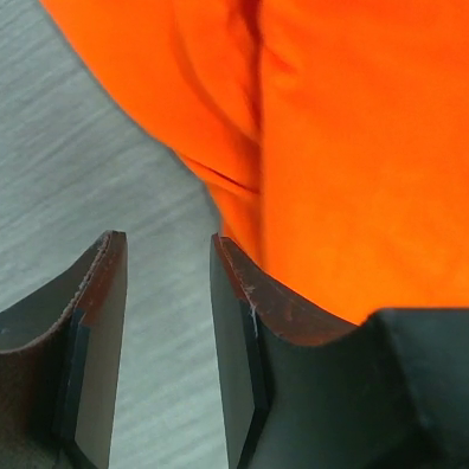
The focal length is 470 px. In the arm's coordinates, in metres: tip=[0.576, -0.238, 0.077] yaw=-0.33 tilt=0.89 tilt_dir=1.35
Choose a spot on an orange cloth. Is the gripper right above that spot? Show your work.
Orange cloth: pixel (340, 59)
Going straight down, the gripper lands at: (185, 229)
Offset right in the picture ~ 0.057 m
Offset up in the picture ~ 0.060 m
Picture right, in the arm's axes = (cos(yaw), sin(yaw)) = (cos(-0.33), sin(-0.33)) = (0.946, -0.324)
Picture up, in the arm's axes = (-sin(yaw), cos(yaw)) = (0.324, 0.946)
Move = offset right * picture right + offset up * picture up = 0.057 * (0.946, -0.324) + 0.060 * (0.324, 0.946) = (0.073, 0.038) m
Target = tip + move = (0.576, -0.238) + (0.073, 0.038) = (0.649, -0.200) m
Distance to move = sqrt(0.073**2 + 0.038**2) = 0.082 m
Lined up (within 0.02 m)? 0.082 >= 0.02, so no
